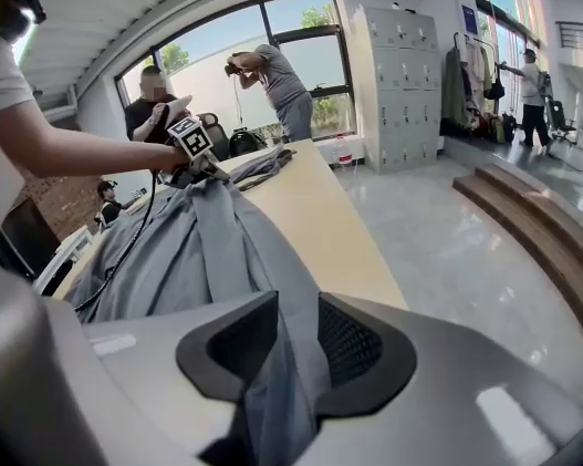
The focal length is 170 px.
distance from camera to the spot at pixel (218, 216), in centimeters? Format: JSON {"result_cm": 29.9}
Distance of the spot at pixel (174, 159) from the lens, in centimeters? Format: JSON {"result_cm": 31.9}
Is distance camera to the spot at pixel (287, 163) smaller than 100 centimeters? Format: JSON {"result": true}
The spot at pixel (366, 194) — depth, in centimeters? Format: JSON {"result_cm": 155.7}
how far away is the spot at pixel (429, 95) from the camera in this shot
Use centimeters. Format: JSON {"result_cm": 107.5}
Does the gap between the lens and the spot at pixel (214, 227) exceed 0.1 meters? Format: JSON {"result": true}
